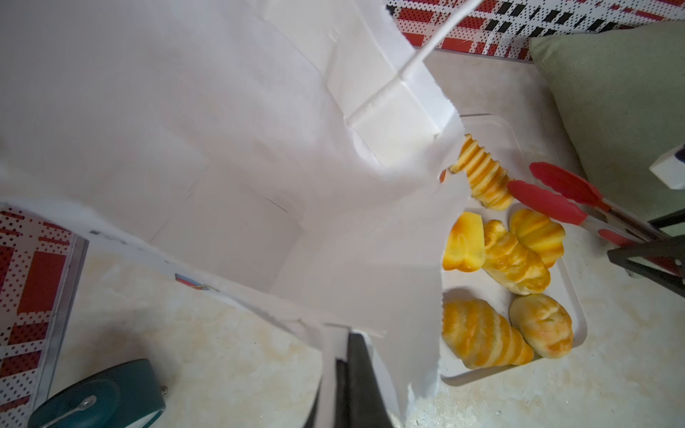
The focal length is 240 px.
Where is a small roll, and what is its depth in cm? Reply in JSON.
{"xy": [541, 318], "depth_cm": 32.7}
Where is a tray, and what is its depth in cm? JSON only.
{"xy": [488, 128], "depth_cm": 46.0}
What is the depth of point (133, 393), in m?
0.23
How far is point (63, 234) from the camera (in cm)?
32.9
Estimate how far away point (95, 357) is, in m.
0.27
